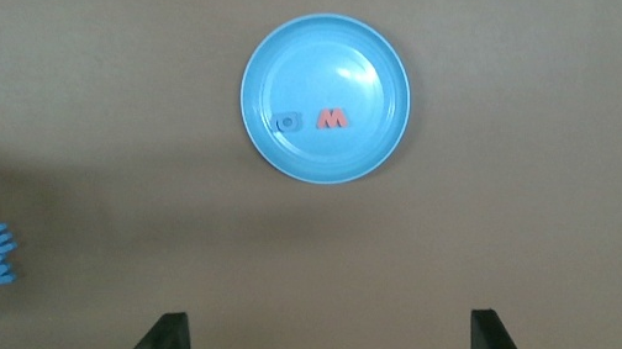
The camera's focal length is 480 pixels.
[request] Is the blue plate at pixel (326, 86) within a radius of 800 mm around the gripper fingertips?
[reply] yes
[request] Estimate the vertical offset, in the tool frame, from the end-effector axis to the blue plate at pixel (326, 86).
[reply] 80 mm up
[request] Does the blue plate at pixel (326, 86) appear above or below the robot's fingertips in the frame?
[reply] above
